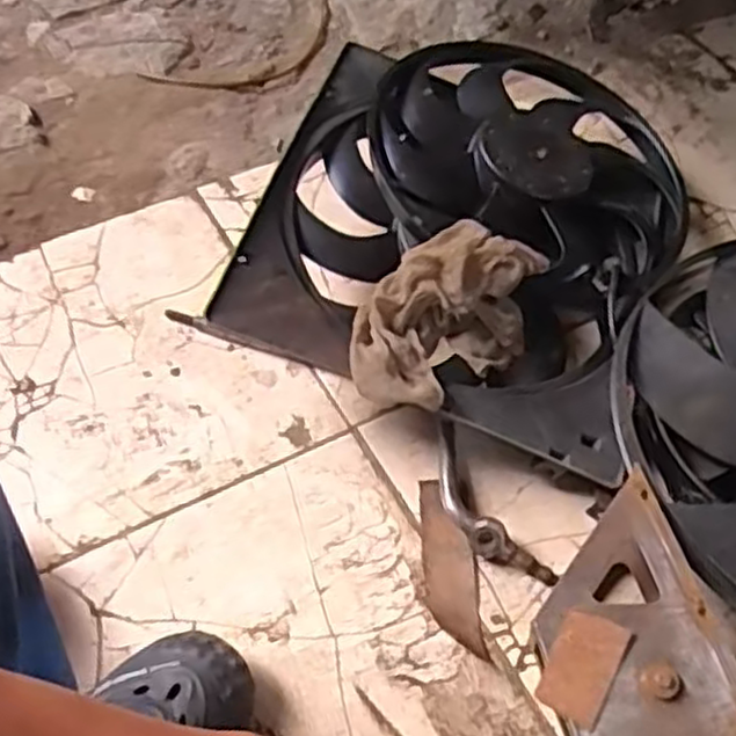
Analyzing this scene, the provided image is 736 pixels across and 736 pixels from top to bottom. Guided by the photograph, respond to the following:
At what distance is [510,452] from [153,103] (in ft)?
2.178

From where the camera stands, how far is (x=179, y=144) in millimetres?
1078

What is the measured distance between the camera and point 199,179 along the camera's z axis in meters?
1.044

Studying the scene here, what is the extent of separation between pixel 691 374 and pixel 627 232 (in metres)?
0.223

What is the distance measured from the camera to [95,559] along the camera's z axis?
75.5cm

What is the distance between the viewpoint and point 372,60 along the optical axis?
3.260ft

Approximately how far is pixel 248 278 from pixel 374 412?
18.9cm

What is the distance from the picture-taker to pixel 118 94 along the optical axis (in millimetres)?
1116

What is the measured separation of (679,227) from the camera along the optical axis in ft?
3.082

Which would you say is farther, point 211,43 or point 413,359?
point 211,43

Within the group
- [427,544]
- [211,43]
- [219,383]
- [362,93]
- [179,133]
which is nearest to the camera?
[427,544]

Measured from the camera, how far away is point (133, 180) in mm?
1036

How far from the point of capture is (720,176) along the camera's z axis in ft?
3.534

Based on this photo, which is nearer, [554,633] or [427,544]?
[554,633]

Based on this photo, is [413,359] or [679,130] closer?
[413,359]

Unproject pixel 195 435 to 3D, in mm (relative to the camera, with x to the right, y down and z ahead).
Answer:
(-172, 67, 842)

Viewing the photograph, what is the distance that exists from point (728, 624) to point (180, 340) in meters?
0.608

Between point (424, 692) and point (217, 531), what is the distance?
237mm

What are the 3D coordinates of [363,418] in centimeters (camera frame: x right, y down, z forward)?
(-0.5, 5.3, 87.1)

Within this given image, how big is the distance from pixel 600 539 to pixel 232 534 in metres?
0.333

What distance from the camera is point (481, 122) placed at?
93.5 cm

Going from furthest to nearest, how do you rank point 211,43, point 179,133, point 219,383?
point 211,43 → point 179,133 → point 219,383

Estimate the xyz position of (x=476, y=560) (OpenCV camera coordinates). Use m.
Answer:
(0.100, 0.177, 0.771)
